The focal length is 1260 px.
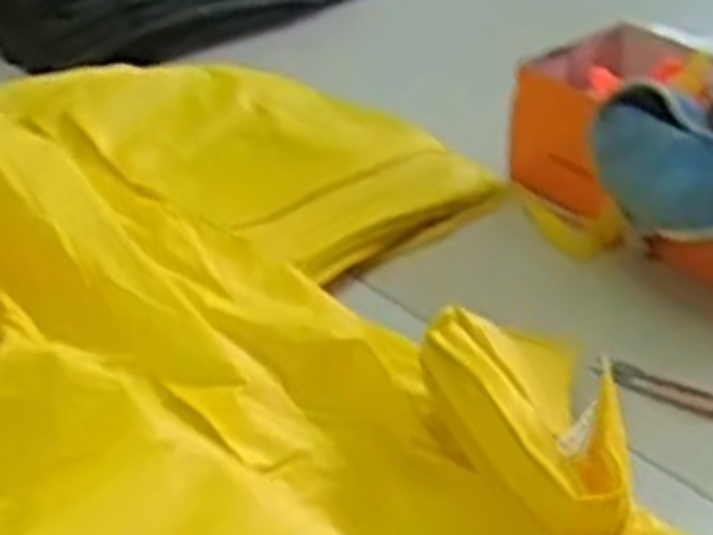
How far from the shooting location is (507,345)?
2.815 feet

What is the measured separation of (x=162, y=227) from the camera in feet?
3.179

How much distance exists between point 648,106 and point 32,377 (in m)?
0.527

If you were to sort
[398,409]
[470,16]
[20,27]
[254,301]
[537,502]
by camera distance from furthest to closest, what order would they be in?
[470,16]
[20,27]
[254,301]
[398,409]
[537,502]

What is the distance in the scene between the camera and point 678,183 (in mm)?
953

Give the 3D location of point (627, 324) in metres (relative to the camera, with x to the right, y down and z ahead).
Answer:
(0.230, 0.049, 1.054)

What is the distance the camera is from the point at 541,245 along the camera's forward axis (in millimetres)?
1083

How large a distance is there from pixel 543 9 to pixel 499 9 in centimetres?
7.1

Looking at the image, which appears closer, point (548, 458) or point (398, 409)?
point (548, 458)

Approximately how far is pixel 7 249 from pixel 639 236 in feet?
1.668

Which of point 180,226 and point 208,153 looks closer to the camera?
point 180,226

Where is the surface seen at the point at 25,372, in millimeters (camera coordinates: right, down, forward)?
(-202, 64, 782)

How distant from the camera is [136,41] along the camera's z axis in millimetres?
1383

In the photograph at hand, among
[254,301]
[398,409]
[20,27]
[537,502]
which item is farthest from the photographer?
[20,27]

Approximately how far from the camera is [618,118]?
995mm

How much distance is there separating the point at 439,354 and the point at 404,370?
5.0cm

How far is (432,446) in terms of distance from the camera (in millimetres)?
814

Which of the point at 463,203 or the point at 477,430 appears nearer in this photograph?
the point at 477,430

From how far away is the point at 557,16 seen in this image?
6.034 feet

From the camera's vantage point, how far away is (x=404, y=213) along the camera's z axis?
1090 millimetres

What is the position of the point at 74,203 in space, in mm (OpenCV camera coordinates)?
(-203, -46, 922)

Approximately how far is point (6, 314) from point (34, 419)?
0.127 metres

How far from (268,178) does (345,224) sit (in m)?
0.093
